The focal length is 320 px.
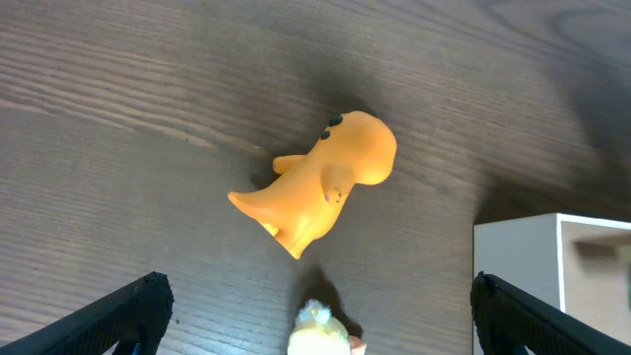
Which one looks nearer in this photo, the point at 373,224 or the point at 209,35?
the point at 373,224

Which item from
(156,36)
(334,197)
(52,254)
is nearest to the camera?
(334,197)

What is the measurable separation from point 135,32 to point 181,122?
11.2 cm

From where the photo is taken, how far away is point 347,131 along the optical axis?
26.1 centimetres

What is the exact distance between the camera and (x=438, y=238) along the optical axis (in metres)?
0.311

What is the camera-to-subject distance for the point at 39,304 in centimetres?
25.8

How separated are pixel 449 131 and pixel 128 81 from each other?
0.330 meters

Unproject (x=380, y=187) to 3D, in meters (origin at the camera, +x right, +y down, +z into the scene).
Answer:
(0.061, 0.010, 0.317)

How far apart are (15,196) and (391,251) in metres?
0.338

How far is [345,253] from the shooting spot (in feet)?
0.976

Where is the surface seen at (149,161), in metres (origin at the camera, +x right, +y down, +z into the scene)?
(-0.157, -0.015, 0.296)

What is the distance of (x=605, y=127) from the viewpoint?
367 millimetres

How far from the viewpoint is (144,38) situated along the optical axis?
1.064 feet

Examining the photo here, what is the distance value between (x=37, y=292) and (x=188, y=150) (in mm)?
167

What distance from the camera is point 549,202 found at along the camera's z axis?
33.5 centimetres

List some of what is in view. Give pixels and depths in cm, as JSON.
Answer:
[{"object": "orange dinosaur toy", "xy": [325, 182], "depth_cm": 24.0}, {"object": "yellow duck plush", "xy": [320, 333], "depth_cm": 23.1}]

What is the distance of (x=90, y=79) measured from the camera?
1.009 ft

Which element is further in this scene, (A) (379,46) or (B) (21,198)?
(A) (379,46)
